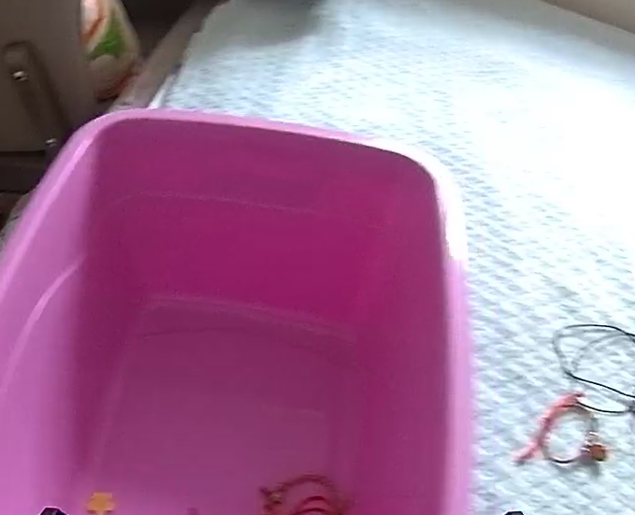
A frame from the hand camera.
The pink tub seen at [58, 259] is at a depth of 13 inches.
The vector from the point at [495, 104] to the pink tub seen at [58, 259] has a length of 25 inches.
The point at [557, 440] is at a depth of 18 inches.
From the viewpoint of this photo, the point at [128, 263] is 17 inches away.
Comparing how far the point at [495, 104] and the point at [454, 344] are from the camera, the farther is the point at [495, 104].
